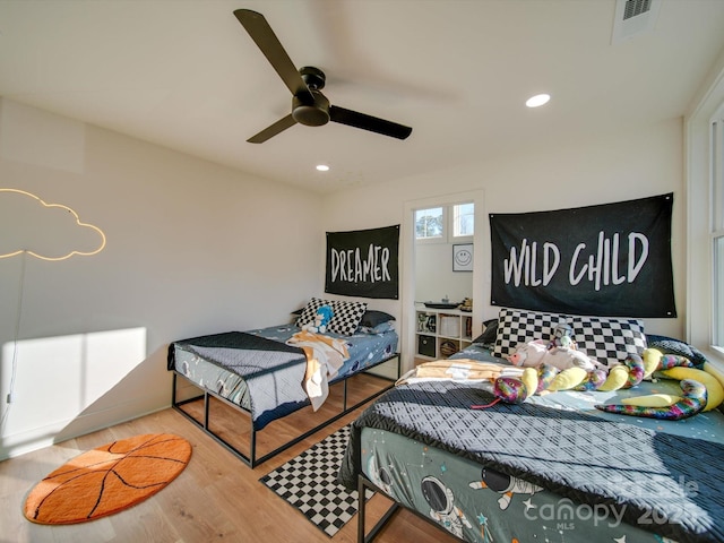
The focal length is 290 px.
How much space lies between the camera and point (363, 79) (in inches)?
69.2

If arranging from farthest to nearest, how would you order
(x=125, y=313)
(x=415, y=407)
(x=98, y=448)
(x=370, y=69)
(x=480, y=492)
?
(x=125, y=313) → (x=98, y=448) → (x=370, y=69) → (x=415, y=407) → (x=480, y=492)

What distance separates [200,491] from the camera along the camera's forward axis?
1736mm

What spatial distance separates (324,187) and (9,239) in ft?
9.47

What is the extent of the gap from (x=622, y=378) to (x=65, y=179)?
403cm

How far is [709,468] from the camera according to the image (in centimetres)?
95

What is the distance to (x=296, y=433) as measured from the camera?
2.34 meters

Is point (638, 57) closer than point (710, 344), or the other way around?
point (638, 57)

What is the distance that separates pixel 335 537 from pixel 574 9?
8.90 feet

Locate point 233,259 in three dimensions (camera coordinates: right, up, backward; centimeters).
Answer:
(-146, 13, -329)

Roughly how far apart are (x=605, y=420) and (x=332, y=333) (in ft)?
8.18

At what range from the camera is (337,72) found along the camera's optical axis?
1.70 metres

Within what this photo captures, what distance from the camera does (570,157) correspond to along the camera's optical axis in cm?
251

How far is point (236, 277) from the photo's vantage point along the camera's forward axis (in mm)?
3318

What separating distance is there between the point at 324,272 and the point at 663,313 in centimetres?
353

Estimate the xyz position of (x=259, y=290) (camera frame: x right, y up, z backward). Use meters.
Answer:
(-1.25, -0.23, -3.54)

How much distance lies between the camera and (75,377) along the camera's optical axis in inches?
89.8

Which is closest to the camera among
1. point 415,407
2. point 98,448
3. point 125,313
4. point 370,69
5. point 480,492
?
point 480,492

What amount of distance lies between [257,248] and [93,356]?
1773mm

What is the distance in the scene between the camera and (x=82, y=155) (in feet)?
7.61

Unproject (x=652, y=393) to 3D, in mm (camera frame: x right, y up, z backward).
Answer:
(1583, -663, -1581)

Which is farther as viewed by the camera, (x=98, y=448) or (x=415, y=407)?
(x=98, y=448)

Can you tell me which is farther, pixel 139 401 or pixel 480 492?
pixel 139 401
